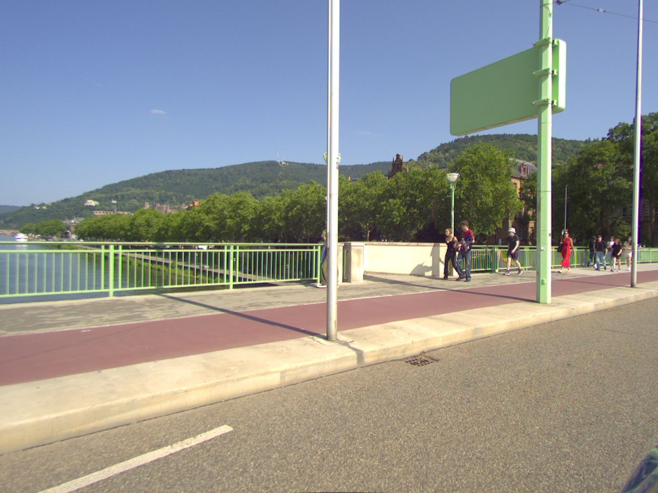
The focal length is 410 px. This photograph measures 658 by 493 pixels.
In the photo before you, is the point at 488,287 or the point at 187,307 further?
the point at 488,287

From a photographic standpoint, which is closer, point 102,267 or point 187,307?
point 187,307

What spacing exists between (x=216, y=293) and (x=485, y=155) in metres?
52.4

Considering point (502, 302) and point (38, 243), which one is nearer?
point (38, 243)

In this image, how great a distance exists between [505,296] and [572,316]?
58.1 inches

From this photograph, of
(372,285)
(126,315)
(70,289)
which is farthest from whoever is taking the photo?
(372,285)

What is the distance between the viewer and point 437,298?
8.89 meters

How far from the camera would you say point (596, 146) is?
57.6m

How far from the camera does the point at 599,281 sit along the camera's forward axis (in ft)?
43.3

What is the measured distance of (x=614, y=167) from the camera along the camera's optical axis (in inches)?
2127

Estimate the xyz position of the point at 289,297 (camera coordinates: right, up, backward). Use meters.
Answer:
(-0.80, -1.01, -8.52)

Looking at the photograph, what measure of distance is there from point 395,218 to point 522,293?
162 ft

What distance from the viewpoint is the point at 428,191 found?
60.6 metres

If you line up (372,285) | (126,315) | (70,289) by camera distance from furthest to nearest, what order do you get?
(372,285) → (70,289) → (126,315)

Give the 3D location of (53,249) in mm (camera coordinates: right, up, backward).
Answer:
(-4973, -54, -7545)

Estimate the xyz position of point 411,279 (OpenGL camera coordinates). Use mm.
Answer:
(2507, -960, -12297)

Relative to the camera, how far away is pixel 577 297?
967 centimetres

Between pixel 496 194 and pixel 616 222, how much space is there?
30.9 meters

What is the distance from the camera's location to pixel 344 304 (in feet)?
25.6

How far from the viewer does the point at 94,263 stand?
26.2 ft

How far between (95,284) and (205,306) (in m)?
2.39

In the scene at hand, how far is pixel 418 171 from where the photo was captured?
5873 centimetres

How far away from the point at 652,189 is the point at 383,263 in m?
64.1
